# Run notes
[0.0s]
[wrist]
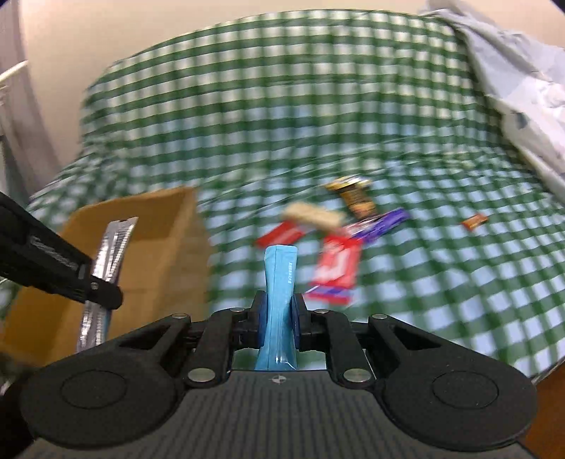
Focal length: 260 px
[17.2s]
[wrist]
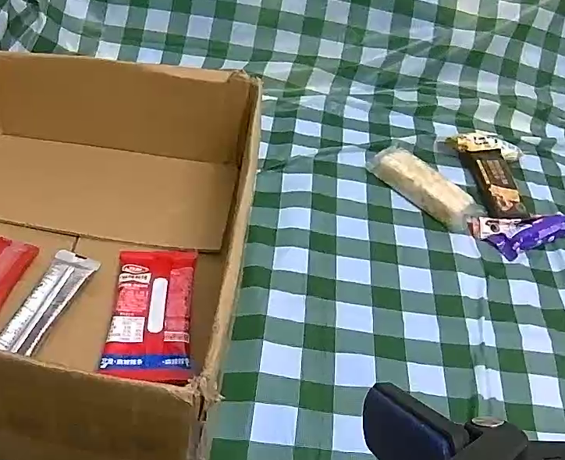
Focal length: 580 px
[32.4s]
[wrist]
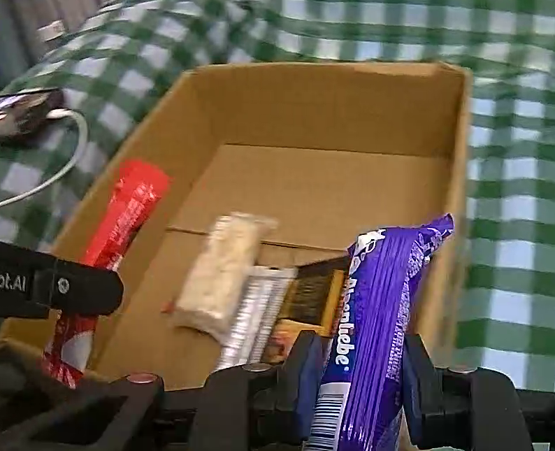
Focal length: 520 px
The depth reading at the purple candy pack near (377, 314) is 5.3 inches.
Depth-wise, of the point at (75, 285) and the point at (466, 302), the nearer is the point at (75, 285).
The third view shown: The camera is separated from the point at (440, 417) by 3.4 inches.
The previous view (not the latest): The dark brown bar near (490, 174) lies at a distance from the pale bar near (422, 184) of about 4.0 inches.
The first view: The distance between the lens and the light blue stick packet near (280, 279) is 5.7 inches.
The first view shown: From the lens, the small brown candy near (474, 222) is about 16.2 inches away.
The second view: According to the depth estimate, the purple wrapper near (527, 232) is 22.6 inches from the camera.
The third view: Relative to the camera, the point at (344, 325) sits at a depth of 5.4 inches.
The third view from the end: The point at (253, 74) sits 22.3 inches from the camera.
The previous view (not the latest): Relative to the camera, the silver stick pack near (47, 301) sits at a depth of 15.7 inches.
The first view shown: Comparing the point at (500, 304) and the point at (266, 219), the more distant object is the point at (266, 219).
